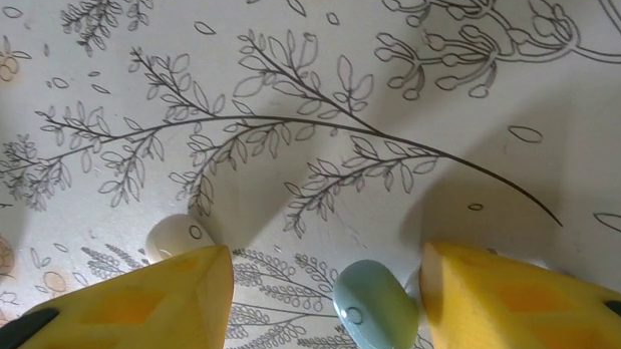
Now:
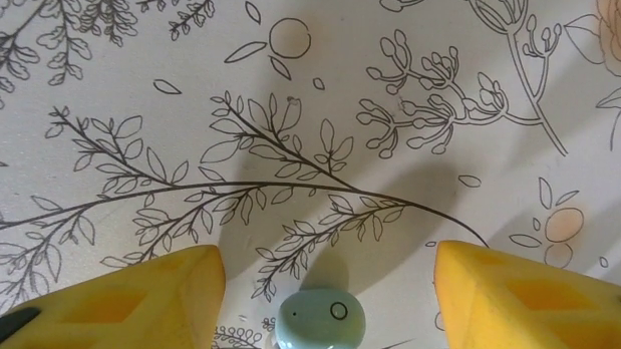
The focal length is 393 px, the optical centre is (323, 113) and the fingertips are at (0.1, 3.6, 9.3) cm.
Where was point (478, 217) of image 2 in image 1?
[541, 182]
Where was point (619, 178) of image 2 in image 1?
out of view
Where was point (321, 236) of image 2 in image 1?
[346, 179]
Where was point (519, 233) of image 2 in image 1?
[609, 212]
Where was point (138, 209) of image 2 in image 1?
[191, 134]
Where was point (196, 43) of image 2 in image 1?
out of view
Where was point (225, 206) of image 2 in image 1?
[255, 138]
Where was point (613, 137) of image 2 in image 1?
out of view
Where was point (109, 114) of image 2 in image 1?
[167, 53]
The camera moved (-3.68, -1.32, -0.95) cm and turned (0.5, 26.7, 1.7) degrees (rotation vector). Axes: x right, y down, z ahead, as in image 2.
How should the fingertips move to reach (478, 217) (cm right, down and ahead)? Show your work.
In image 1: (541, 182)
Lens distortion: small
Without the rotation = (541, 182) rotated by (-0.5, -26.7, -1.7) degrees = (341, 174)
Parallax in x = 341 - 478 = -137 px
Pixels from centre = 341 - 323 = 18 px
Depth = (focal length * move right - pixels from centre * move ahead) / parallax = (393 * (-3.68) - 18 * (-0.95)) / (-137) = (-1446.24 - (-17.1)) / (-137) = -1429.14 / (-137) = 10.4 cm
Right of the camera = (x - centre x) * depth / focal length = (478 - 323) * 10.4 / 393 = 4.1 cm
Down from the camera = (y - centre y) * depth / focal length = (217 - 113) * 10.4 / 393 = 2.8 cm
Offset = (right, down, depth) - fingertips = (4.1, 2.8, 10.4) - (0.1, 3.6, 9.3) = (4.0, -0.8, 1.1) cm
If I closed now, would that point be between the fingertips? maybe
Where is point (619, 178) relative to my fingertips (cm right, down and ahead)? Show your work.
In image 1: out of view, so can't triangulate
Depth ~ 11.2 cm
Right of the camera = (x - centre x) * depth / focal length = (619 - 323) * 11.2 / 393 = 8.4 cm
Down from the camera = (y - centre y) * depth / focal length = (178 - 113) * 11.2 / 393 = 1.9 cm
Offset = (right, down, depth) - fingertips = (8.4, 1.9, 11.2) - (0.1, 3.6, 9.3) = (8.3, -1.7, 1.9) cm
If I closed now, would that point be between the fingertips? no
